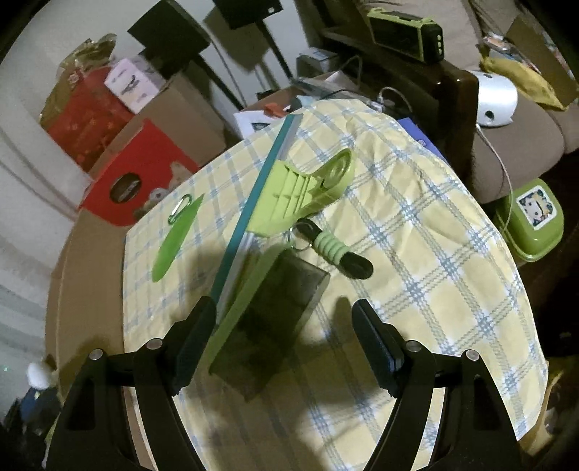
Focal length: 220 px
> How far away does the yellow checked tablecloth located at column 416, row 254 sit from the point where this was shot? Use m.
0.126 m
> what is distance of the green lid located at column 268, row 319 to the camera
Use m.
0.127 m
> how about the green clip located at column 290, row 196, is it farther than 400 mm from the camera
no
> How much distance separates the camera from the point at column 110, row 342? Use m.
0.184 m
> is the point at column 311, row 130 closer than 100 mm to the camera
no
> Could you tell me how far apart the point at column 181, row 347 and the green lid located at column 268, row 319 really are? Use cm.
6.5 cm
